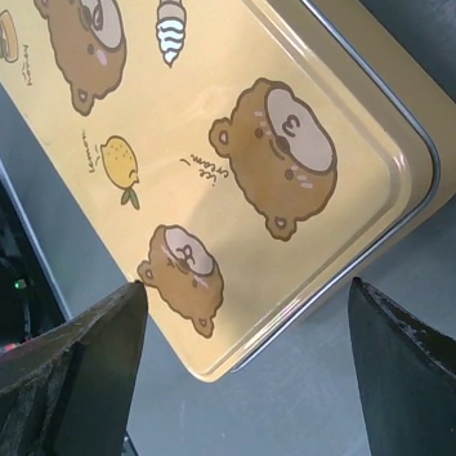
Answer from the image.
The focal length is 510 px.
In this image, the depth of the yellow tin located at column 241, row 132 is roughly 14 centimetres.
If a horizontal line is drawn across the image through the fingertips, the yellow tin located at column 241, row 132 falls above it.
